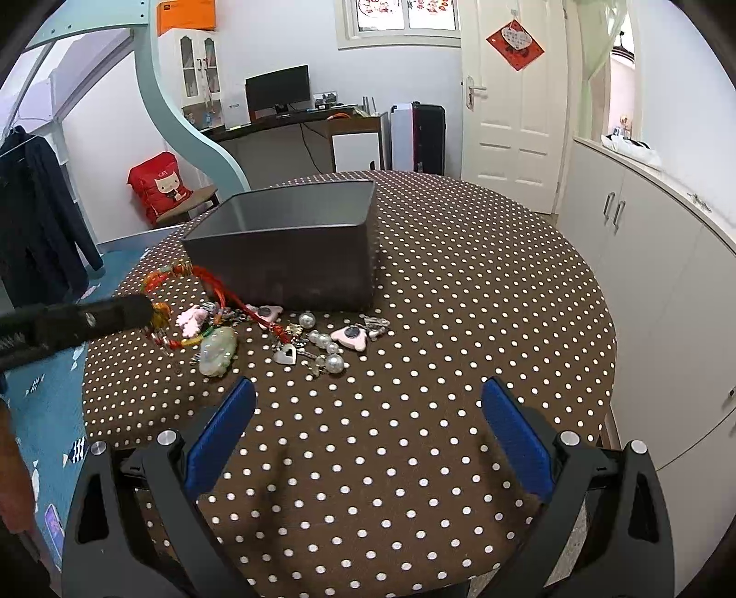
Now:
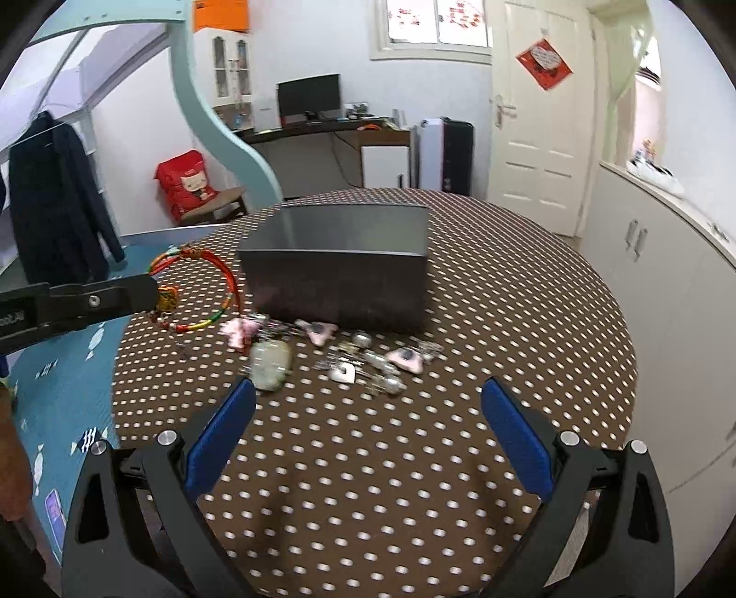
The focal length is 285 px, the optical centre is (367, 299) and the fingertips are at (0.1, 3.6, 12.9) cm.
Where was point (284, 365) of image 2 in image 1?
[230, 351]
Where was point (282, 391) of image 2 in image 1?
[228, 377]
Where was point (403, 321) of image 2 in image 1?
[352, 299]
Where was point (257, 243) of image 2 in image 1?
[205, 231]
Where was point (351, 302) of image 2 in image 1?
[299, 284]
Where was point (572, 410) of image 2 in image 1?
[540, 384]
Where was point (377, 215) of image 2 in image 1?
[324, 193]
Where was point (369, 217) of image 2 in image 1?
[316, 196]
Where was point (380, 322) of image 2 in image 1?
[328, 302]
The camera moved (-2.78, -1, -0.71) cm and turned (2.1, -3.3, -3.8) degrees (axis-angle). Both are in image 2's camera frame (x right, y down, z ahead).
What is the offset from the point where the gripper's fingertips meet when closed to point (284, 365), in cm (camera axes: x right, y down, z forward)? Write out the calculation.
Match in image 1: (230, 351)
Lens distortion: too large to triangulate
Depth by eye ~ 18.8 cm
Right of the camera ~ -5.7 cm
Down from the camera ~ 4.6 cm
Offset = (right, down, depth) - fingertips = (-5.7, 4.6, 18.8) - (0.1, 3.6, 12.9) = (-5.8, 1.0, 5.9) cm
Between the fingers? no
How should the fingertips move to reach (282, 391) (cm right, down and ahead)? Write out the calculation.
Match in image 1: (228, 377)
Lens distortion: too large to triangulate
Depth by eye ~ 18.0 cm
Right of the camera ~ -5.8 cm
Down from the camera ~ 6.2 cm
Offset = (right, down, depth) - fingertips = (-5.8, 6.2, 18.0) - (0.1, 3.6, 12.9) = (-5.9, 2.6, 5.1) cm
Between the fingers? no
